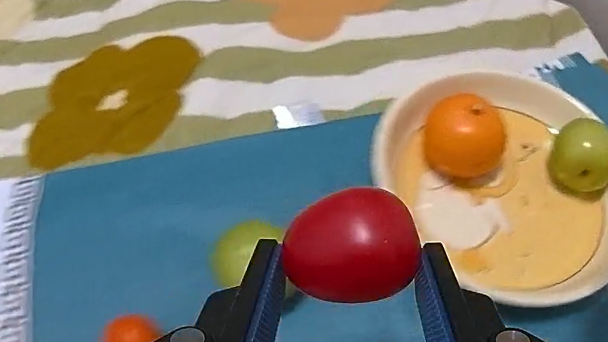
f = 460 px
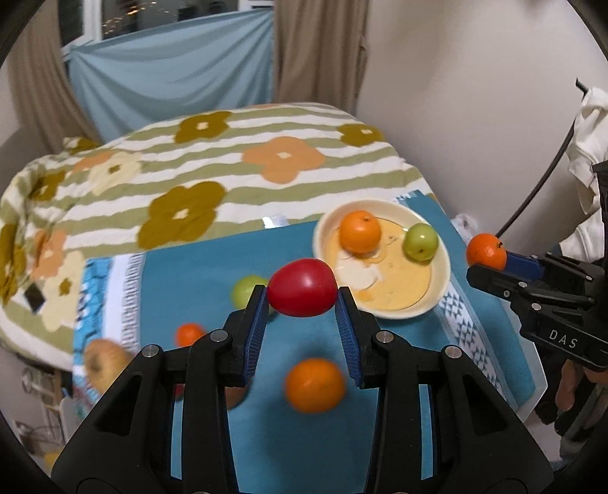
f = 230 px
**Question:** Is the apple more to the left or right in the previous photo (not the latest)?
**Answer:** right

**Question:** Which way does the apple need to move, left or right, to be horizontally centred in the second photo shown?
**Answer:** left

